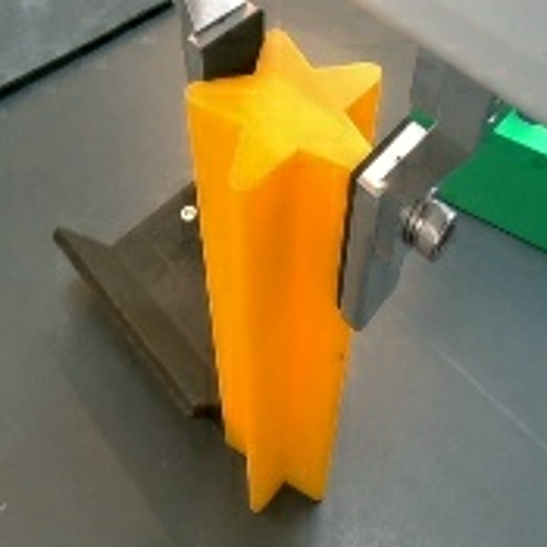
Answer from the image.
The image puts the point at <257, 432> at a depth of 19.0 centimetres.
In camera coordinates, the point at <135, 439> has a depth of 24.4 centimetres.
A straight line from the point at <135, 439> to the point at <242, 461> would be 5.5 centimetres long.
Subtracting the depth of the point at <242, 461> from that of the point at <35, 48> gives 16.3 centimetres.
Measured from the camera, the point at <464, 51> is 7.4 centimetres away.
The distance from the camera to the point at <436, 442> is 24.5 centimetres.
The point at <185, 432> sits 24.6 centimetres from the camera.
